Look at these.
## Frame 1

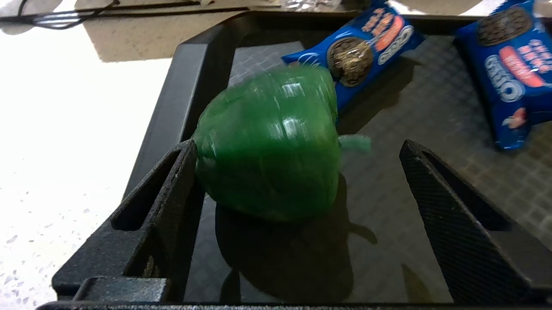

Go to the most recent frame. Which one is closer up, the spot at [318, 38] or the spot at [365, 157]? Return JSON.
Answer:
{"value": "spot at [365, 157]"}
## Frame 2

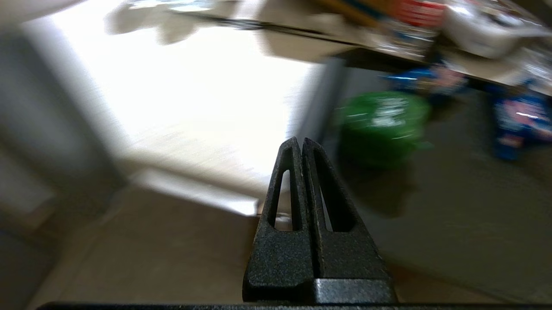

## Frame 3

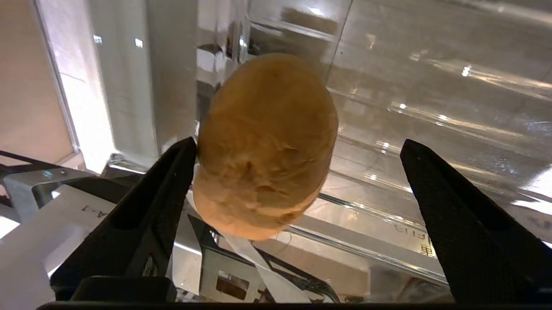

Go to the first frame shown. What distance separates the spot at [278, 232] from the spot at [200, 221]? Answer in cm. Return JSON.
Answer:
{"value_cm": 5.0}
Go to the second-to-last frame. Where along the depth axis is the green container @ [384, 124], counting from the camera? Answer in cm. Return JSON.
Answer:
{"value_cm": 26.1}
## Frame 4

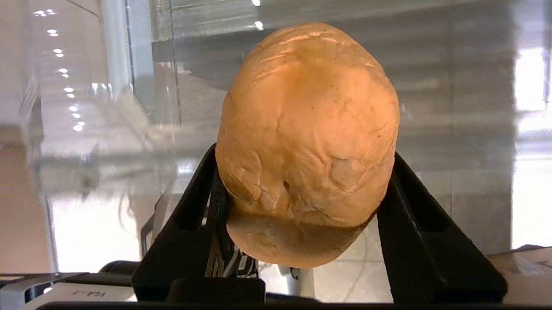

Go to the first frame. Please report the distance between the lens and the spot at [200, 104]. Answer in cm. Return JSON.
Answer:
{"value_cm": 19.7}
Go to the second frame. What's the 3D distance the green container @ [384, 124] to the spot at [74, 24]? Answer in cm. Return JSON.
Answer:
{"value_cm": 46.5}
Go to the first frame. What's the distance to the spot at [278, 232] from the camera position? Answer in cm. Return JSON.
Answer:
{"value_cm": 17.6}
